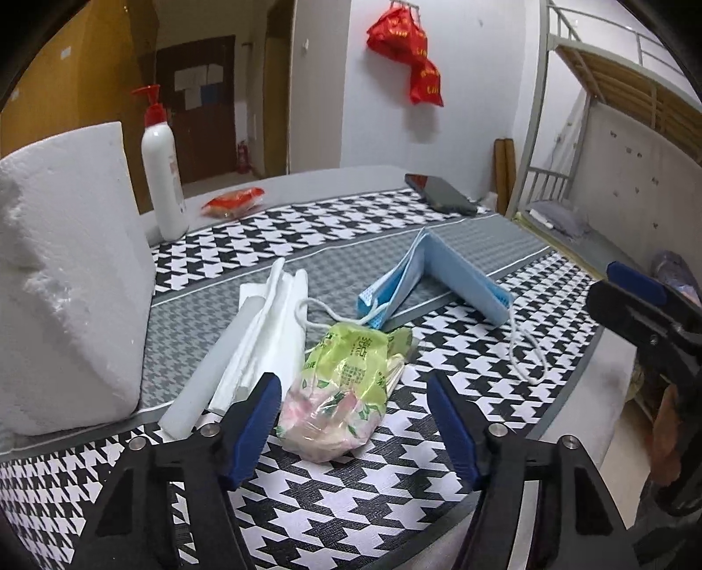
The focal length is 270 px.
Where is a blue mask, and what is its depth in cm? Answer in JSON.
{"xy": [456, 276], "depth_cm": 20.1}
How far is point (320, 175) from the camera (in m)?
0.46
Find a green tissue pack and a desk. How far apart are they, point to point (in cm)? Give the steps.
Green tissue pack: pixel (342, 386), depth ≈ 12.1 cm
Desk: pixel (395, 496), depth ≈ 10.7 cm
Gap in the image plane ≈ 6.1 cm
Depth gap = 12.1 − 10.7 = 1.4 cm
Distance = √(gap in the image plane² + depth gap²) = √(6.1² + 1.4²) = 6.3 cm
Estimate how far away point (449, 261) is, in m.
0.20
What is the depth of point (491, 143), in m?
1.62
